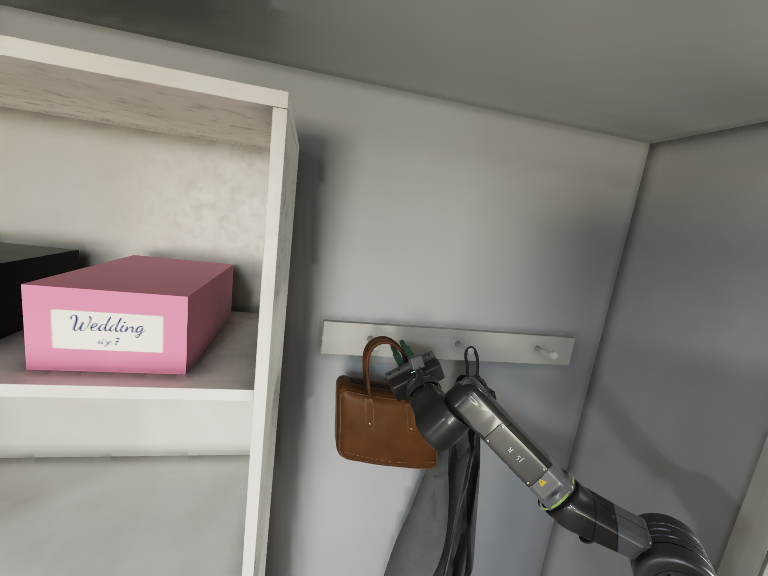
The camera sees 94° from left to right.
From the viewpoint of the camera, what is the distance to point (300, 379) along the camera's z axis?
3.132 ft

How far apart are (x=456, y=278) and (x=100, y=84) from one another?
2.625ft

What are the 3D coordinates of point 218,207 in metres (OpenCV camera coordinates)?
(-0.373, -0.182, 0.809)

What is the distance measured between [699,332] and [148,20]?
1.33 metres

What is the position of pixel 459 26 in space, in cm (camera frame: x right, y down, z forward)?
(11.6, -40.0, 54.9)

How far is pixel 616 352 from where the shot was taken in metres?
1.06

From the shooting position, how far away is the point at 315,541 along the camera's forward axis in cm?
107.1

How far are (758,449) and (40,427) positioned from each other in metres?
1.55

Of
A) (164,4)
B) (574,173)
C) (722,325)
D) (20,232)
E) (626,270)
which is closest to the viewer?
(164,4)

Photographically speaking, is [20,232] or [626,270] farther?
[626,270]

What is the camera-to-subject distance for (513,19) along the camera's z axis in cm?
51.4

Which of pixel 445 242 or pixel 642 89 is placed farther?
pixel 445 242

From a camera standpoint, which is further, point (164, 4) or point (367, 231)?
point (367, 231)

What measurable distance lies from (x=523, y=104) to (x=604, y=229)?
45.3cm

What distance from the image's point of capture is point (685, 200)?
90.0 centimetres

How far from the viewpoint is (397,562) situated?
3.268 feet

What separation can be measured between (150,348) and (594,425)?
1.20 meters

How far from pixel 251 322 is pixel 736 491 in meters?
1.09

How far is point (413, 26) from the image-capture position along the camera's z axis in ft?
1.86

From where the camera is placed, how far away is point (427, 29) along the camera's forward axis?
0.57 meters

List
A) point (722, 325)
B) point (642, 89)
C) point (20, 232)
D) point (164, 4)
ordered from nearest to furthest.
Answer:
point (164, 4)
point (642, 89)
point (20, 232)
point (722, 325)

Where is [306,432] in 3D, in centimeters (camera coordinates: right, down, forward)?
(-21.4, 39.9, 99.0)

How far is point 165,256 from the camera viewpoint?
0.81 meters
